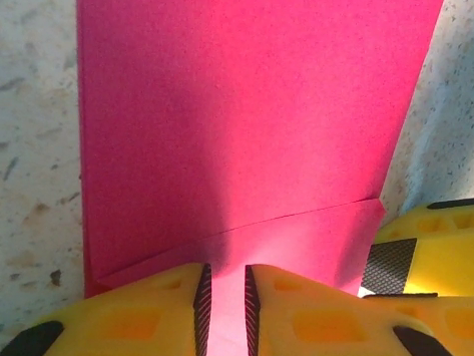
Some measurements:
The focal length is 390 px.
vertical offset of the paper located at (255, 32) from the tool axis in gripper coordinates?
5.7 centimeters up
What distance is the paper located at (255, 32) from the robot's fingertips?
approx. 5.8 centimeters
